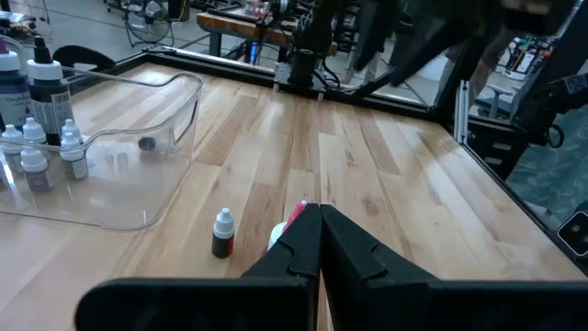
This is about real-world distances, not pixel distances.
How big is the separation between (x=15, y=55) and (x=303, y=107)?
46.1 cm

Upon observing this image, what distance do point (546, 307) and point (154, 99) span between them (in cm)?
58.5

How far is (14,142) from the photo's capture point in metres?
0.255

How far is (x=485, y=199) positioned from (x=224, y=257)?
40.8cm

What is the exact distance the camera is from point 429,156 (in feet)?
1.831

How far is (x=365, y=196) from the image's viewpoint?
1.319 ft

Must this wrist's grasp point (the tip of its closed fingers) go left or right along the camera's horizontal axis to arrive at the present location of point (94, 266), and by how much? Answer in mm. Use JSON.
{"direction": "left", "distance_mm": 172}

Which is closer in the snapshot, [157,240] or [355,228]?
[355,228]

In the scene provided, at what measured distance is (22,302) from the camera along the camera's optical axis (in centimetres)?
20.3

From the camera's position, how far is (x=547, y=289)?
3.5 cm

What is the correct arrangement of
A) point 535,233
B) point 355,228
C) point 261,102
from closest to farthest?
1. point 355,228
2. point 535,233
3. point 261,102

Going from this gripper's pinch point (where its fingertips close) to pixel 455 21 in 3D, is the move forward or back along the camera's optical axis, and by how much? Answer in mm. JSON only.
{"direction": "forward", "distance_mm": 114}

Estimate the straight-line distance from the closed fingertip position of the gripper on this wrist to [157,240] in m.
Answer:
0.216

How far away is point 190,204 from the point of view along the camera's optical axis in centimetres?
31.9

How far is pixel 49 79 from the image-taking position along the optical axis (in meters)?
0.303

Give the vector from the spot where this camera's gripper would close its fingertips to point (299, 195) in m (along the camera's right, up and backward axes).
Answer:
(-0.007, -0.014, -0.264)

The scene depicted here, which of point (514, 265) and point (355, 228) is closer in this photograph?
point (355, 228)

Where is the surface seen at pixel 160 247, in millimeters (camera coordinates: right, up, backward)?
(-121, -70, -264)

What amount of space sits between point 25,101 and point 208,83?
0.376 meters

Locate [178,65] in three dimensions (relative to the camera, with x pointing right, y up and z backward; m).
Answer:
(-0.283, 0.248, -0.713)

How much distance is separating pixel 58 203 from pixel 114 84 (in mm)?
349

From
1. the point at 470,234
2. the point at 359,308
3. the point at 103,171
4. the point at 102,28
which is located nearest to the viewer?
the point at 359,308

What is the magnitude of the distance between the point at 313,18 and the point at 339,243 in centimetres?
60.7

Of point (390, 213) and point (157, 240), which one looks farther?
point (390, 213)

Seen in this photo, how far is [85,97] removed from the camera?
47.9 cm

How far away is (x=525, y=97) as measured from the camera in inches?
28.96

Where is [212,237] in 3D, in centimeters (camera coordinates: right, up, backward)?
(-8.1, -6.7, -28.7)
